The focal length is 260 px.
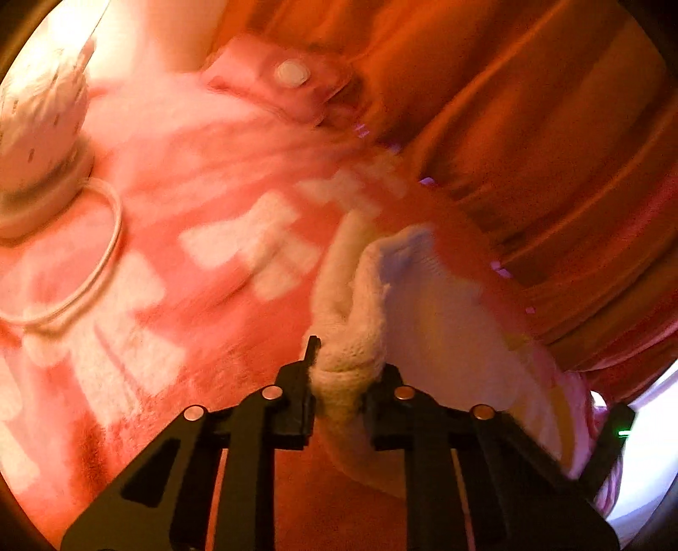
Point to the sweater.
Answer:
[351, 335]

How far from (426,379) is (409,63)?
45.5cm

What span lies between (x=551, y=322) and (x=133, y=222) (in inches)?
27.31

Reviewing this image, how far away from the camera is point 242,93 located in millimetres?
322

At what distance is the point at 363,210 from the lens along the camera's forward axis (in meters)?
0.312

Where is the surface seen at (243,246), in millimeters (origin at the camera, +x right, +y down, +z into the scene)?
(-74, -25, 194)

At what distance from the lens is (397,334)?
221 mm

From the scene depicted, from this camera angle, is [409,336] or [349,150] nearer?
[409,336]

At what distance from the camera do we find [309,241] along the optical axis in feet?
0.764

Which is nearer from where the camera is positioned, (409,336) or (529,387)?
(409,336)

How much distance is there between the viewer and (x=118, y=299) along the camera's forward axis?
122 millimetres

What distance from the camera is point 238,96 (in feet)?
1.042

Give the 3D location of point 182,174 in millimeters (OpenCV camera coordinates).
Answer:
(-146, -97, 197)

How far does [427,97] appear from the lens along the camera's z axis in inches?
13.78

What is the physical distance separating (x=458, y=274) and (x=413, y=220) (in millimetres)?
105

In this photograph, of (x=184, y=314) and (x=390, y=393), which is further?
(x=184, y=314)

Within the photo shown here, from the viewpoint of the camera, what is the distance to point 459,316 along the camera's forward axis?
296 mm

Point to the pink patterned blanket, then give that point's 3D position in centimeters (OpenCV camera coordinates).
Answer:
(190, 212), at (-12.1, -5.4, 18.3)

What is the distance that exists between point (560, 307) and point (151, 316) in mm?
664
